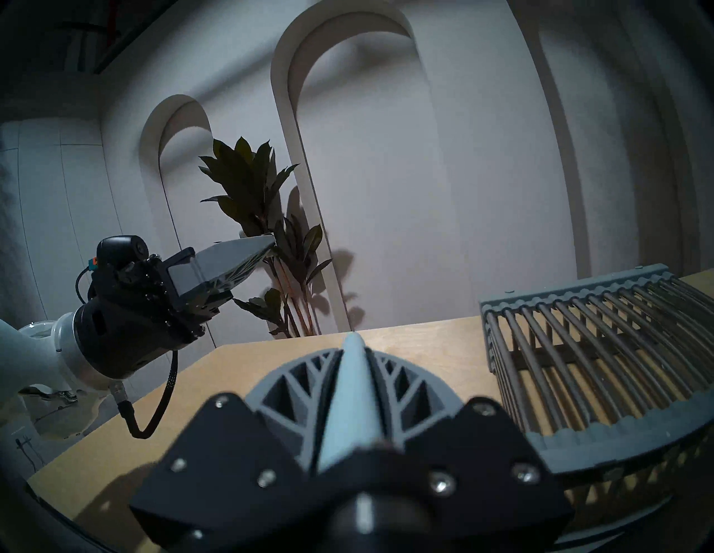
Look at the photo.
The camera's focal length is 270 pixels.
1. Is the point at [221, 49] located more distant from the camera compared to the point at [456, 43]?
yep
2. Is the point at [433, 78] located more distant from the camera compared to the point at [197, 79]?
nope
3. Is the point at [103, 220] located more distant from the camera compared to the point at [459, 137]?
yep
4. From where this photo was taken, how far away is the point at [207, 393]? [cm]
about 43 centimetres
